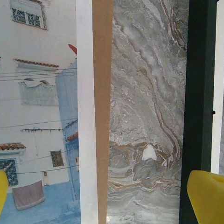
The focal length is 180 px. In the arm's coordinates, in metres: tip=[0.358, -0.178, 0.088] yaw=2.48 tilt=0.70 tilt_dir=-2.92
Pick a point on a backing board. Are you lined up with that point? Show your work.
Backing board: at (102, 93)
Spot straight below the gripper: (59, 159)
Error right in the picture: about 0.039 m
Error up in the picture: about 0.059 m
Picture right, in the arm's axes = (cos(yaw), sin(yaw)) = (cos(2.48), sin(2.48)) = (-0.789, 0.614)
Picture up, in the arm's axes = (-sin(yaw), cos(yaw)) = (-0.614, -0.789)
Move = error right * picture right + error up * picture up = 0.039 * (-0.789, 0.614) + 0.059 * (-0.614, -0.789) = (-0.067, -0.023) m
New position = tip + move = (0.358, -0.178) + (-0.067, -0.023) = (0.291, -0.201) m
Distance to move = sqrt((-0.067)^2 + (-0.023)^2) = 0.071 m
Lined up (within 0.02 m)? 0.071 >= 0.02, so no
